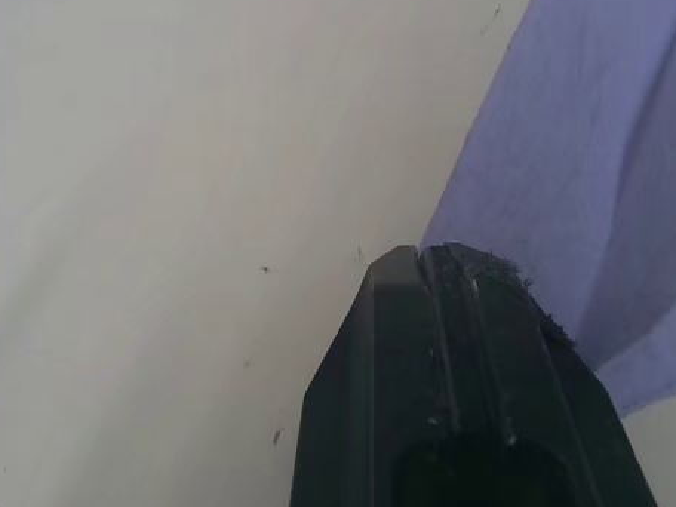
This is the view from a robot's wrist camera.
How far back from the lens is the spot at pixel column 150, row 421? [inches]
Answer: The camera is 4 inches from the spot at pixel column 150, row 421.
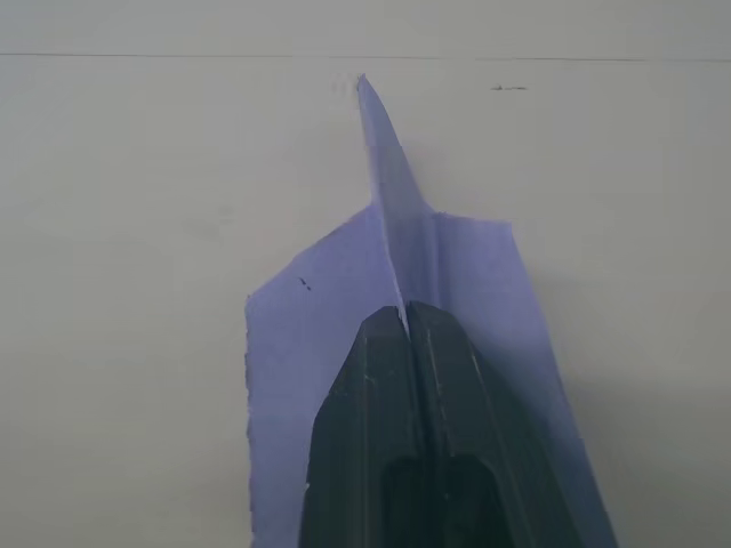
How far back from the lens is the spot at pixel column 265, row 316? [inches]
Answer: The camera is 5 inches from the spot at pixel column 265, row 316.
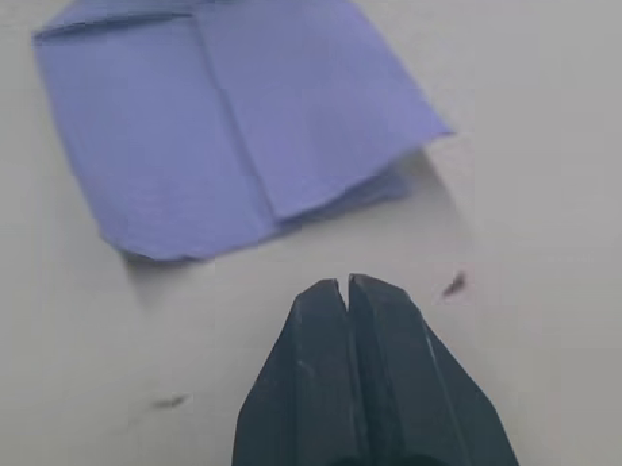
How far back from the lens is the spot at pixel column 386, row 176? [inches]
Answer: The camera is 5 inches from the spot at pixel column 386, row 176.
